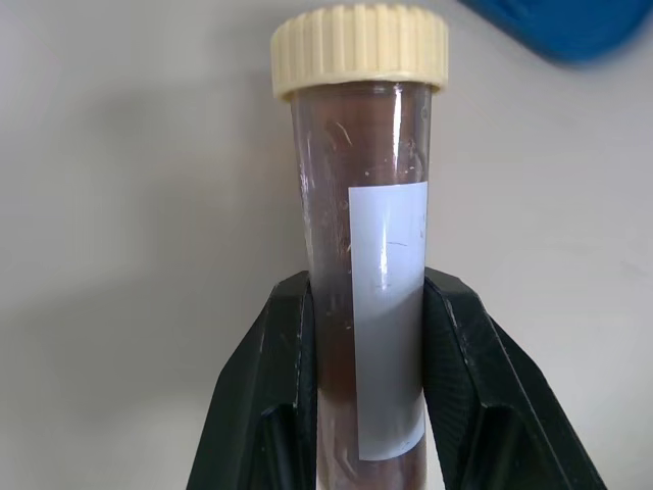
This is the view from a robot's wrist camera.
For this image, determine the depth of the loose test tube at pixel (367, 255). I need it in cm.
roughly 7 cm
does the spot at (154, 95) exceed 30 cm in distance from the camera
no
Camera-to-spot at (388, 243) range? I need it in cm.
roughly 7 cm
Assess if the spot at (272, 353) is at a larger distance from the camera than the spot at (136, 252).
no
